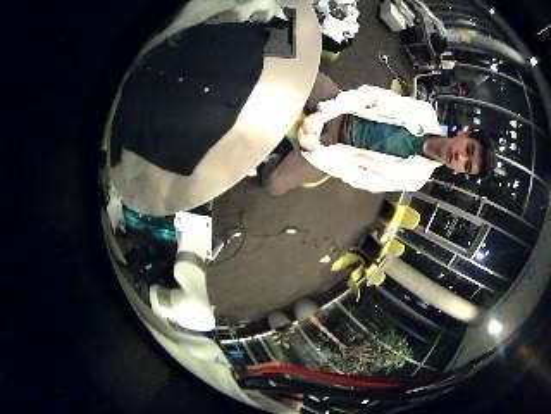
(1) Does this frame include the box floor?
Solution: no
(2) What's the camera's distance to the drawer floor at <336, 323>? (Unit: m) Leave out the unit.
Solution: drawer floor not visible
